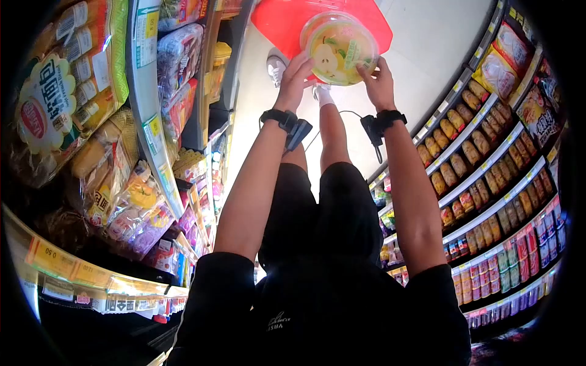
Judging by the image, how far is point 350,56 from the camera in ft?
1.117

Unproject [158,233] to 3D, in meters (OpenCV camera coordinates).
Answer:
(-0.380, 0.170, 0.443)

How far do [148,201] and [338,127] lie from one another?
28.90 inches

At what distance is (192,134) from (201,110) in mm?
126

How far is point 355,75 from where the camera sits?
37.3 cm

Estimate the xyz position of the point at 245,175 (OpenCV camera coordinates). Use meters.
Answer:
(-0.066, 0.000, 0.291)

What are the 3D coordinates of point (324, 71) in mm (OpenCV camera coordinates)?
(87, -240, 380)

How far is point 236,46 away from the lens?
25.88 inches

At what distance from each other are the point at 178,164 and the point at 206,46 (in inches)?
20.87

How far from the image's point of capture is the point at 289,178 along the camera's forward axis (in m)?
0.675

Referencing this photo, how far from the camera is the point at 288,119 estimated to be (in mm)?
324

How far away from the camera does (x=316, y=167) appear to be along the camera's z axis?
0.734 m

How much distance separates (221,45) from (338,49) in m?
0.543

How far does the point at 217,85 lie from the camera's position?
78.0 centimetres

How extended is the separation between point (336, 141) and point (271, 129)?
0.478 m

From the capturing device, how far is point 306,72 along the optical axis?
315mm

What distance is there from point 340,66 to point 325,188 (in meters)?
0.379

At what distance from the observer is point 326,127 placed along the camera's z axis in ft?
2.582
